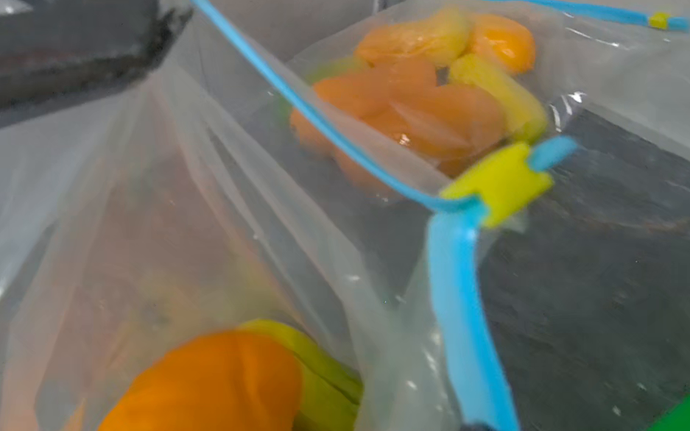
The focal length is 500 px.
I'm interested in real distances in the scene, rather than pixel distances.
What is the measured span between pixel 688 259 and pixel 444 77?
0.23 metres

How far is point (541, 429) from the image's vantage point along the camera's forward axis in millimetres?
357

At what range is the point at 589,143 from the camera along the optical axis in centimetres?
51.2

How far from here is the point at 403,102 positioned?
1.355 ft

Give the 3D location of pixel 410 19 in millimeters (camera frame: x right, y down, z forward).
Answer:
(66, -201, 557)

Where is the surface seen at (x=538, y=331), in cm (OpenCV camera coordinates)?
(12.6, 7.2, 39.8)

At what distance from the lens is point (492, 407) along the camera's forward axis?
0.329 ft

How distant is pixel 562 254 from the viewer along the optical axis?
438 millimetres

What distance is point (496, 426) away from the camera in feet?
0.32

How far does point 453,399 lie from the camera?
117 millimetres

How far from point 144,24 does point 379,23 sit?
1.785ft

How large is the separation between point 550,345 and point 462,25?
0.990 ft

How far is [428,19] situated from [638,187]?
0.23m

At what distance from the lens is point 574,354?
38.8cm

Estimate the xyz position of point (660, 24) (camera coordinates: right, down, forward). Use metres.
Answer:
(0.258, -0.155, 0.487)

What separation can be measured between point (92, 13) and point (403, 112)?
0.35m

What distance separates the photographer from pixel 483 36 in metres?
0.54
